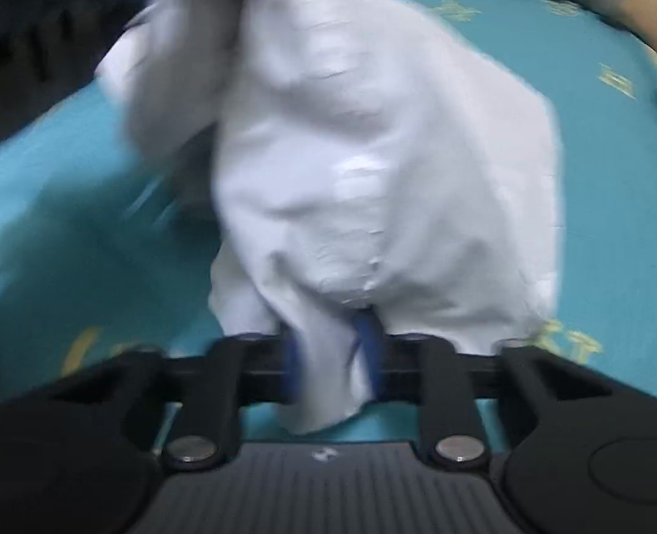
(1) Compute the depth of the spot at pixel column 649, row 8 in camera coordinates. [cm]
Solution: 47.6 centimeters.
(2) Compute the depth of the spot at pixel column 290, row 119 in camera coordinates. [cm]
Solution: 12.3 centimeters.
(3) Compute the depth of the spot at pixel column 29, row 113 in camera coordinates. [cm]
Solution: 98.3 centimeters.
(4) Compute the depth of the spot at pixel column 305, row 311 in camera coordinates. [cm]
Solution: 12.4 centimeters.
(5) Compute the depth of the spot at pixel column 83, row 221 in camera coordinates. [cm]
Solution: 25.0 centimeters.
(6) Compute the depth of the spot at pixel column 483, row 27 in camera coordinates. [cm]
Solution: 47.2 centimeters.
